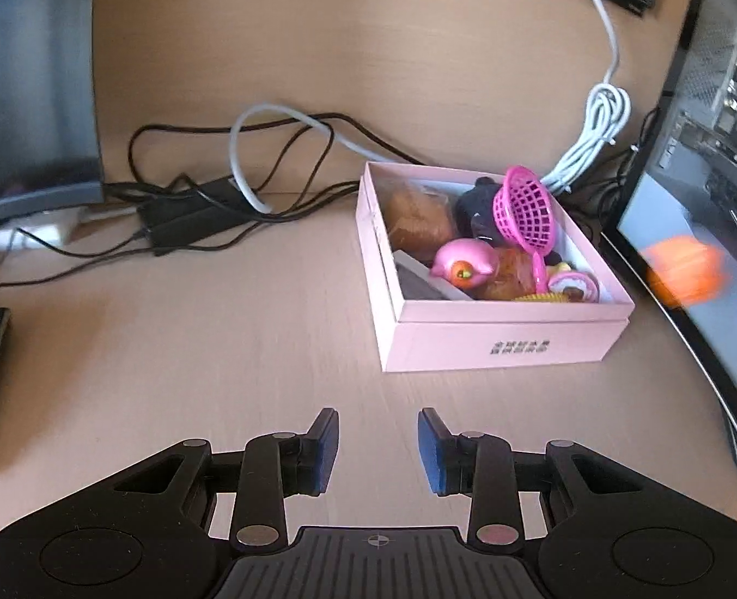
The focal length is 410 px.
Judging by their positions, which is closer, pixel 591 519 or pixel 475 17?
pixel 591 519

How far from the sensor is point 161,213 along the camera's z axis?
346mm

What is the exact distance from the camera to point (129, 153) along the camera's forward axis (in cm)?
36.5

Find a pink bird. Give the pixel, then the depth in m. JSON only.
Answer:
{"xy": [462, 269], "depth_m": 0.275}

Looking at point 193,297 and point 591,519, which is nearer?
point 591,519

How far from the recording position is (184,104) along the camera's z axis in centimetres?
34.7

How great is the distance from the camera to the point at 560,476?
76mm

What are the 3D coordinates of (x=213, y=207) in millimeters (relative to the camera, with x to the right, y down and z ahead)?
(-145, -87, 360)

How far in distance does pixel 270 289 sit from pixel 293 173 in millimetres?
152

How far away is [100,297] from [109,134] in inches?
7.20

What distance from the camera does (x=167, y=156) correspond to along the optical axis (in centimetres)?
38.1

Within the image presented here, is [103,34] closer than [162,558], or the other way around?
[162,558]

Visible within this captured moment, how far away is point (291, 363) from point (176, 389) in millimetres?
85

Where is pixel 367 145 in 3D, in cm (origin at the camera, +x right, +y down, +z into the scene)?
(-0.1, -16.3, 41.2)

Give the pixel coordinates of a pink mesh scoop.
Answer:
(526, 211)

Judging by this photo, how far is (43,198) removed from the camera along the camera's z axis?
0.24 m

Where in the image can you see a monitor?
(11, 84)

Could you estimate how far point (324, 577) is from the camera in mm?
49

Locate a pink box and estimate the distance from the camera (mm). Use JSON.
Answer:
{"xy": [491, 340], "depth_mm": 274}

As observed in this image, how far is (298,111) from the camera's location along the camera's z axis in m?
0.37

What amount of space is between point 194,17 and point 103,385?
0.33 m
